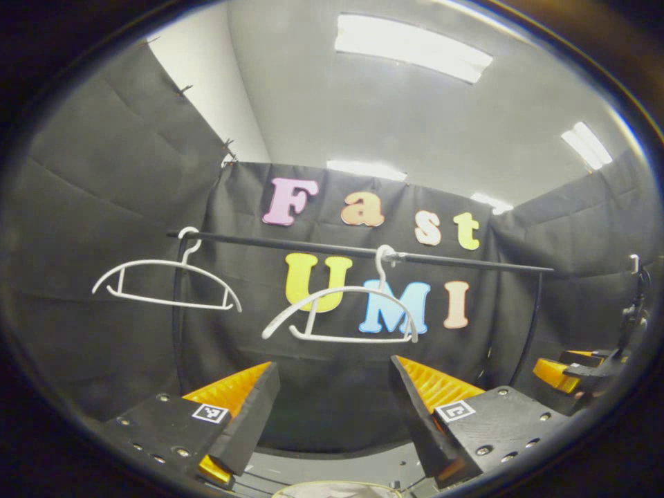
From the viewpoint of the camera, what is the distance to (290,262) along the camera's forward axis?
108.6 centimetres

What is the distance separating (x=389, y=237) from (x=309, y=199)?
1.670 ft

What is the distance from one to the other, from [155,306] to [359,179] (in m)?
1.325

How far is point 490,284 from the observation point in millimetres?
1015

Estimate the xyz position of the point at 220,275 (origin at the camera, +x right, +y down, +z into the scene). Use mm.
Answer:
(-566, 153, 1015)

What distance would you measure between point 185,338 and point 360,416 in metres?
1.080

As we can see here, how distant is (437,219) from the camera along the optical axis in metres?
1.192

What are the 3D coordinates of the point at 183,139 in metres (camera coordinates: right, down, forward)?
(-0.737, -0.630, 0.783)

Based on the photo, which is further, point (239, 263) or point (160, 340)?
point (239, 263)

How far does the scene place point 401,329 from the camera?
1.013 meters

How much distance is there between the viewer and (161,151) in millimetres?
654

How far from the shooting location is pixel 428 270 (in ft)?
3.497

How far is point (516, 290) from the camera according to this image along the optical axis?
94.2 centimetres

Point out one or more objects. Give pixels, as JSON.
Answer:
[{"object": "dark stand", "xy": [636, 311]}, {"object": "black rail", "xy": [372, 251]}]

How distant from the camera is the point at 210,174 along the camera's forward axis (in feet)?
3.615

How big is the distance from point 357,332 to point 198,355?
2.852 feet

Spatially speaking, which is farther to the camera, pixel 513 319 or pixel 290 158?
pixel 290 158

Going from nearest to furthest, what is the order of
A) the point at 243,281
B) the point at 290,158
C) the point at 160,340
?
the point at 160,340
the point at 243,281
the point at 290,158
